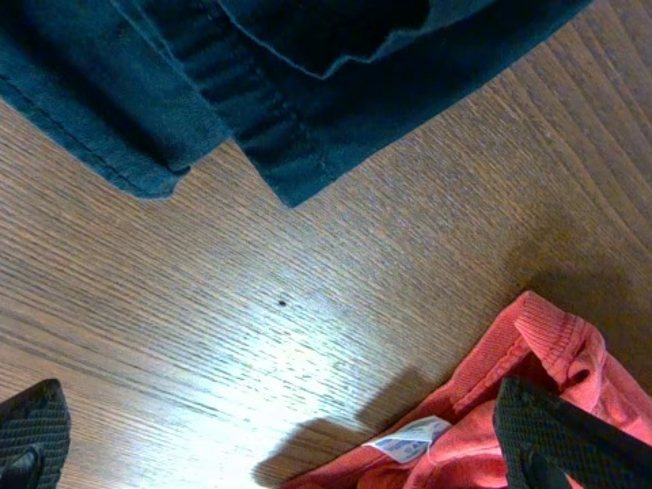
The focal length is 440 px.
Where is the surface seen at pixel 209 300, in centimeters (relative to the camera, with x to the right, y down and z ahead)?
(-4.2, 2.0, 15.4)

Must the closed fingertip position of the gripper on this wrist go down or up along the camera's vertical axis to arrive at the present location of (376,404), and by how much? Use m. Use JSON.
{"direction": "down", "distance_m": 0.038}

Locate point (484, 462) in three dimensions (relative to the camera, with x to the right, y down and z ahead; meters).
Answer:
(0.071, 0.098, 0.204)

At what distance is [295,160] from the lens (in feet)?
0.284

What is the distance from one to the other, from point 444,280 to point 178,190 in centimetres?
10.4

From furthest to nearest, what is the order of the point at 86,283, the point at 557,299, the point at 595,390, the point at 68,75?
the point at 557,299
the point at 595,390
the point at 86,283
the point at 68,75

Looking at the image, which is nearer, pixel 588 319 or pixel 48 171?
pixel 48 171

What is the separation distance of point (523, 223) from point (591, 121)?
1.54 inches

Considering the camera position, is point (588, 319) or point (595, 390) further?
point (588, 319)

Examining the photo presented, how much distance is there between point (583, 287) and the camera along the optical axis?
19.2 centimetres

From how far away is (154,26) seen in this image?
78 mm

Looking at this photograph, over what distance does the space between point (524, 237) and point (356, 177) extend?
0.238 feet

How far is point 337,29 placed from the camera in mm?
82

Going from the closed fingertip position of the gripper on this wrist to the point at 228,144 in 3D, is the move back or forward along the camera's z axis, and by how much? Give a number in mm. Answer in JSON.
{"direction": "forward", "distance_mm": 34}

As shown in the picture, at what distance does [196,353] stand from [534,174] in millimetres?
138

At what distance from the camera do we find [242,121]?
8.3 centimetres

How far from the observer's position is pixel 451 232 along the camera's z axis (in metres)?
0.163

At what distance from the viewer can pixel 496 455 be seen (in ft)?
0.659

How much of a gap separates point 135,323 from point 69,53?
99 millimetres

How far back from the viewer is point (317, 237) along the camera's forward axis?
0.151 metres

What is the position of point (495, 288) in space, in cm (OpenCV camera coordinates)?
(6.6, 1.8, 18.1)

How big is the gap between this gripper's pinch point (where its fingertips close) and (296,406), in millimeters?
104

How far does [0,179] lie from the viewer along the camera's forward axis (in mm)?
118

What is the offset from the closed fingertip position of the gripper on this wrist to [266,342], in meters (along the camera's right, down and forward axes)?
(-0.013, 0.004, 0.075)

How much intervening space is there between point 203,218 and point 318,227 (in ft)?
0.126

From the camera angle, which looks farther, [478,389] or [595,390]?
[478,389]

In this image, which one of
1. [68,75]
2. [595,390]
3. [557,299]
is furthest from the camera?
[557,299]
